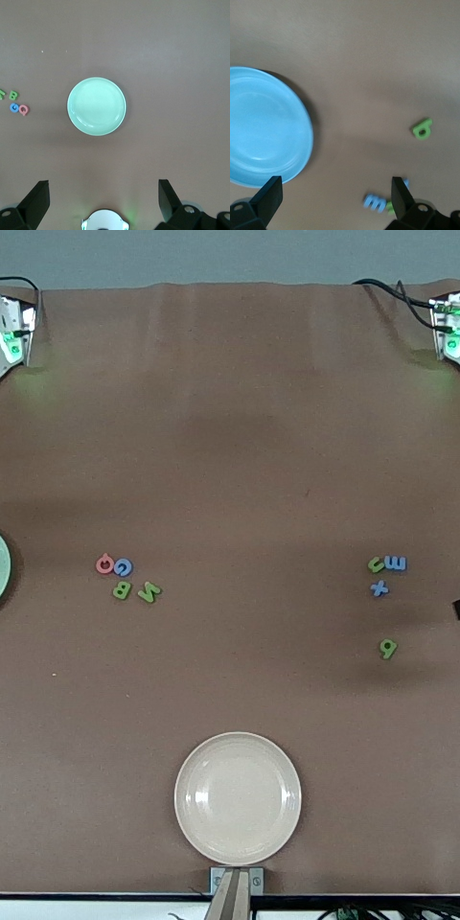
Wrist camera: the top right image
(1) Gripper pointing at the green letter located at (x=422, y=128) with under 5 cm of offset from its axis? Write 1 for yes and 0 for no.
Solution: 0
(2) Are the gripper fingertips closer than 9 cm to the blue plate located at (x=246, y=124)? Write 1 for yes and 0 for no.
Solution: 0
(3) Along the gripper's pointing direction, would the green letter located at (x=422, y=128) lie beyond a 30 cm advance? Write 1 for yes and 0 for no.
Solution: 0
